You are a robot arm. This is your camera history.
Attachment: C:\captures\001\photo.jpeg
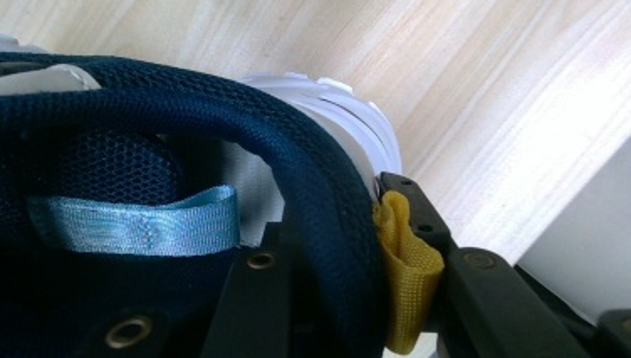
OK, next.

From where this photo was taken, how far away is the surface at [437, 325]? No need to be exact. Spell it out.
eight centimetres
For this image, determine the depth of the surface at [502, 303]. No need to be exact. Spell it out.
six centimetres
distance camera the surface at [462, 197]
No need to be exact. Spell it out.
twenty-one centimetres
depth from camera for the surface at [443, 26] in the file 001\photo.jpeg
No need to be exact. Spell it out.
twenty centimetres
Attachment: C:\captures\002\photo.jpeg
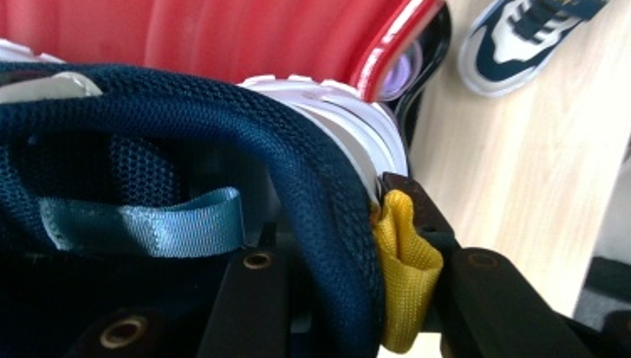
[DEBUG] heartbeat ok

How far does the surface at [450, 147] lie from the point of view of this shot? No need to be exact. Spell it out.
forty-seven centimetres
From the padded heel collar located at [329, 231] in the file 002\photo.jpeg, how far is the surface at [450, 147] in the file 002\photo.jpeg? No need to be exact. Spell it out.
forty-three centimetres
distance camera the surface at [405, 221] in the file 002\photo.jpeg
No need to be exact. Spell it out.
nine centimetres
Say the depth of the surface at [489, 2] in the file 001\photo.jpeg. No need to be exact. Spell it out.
nineteen centimetres
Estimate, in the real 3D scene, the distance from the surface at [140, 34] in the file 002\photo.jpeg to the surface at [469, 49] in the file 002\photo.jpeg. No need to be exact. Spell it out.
thirty-eight centimetres
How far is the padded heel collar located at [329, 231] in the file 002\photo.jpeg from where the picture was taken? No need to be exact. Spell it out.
eight centimetres
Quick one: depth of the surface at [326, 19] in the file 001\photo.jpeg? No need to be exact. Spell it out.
twenty centimetres
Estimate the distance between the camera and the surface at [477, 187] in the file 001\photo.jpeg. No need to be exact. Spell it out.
twenty-one centimetres
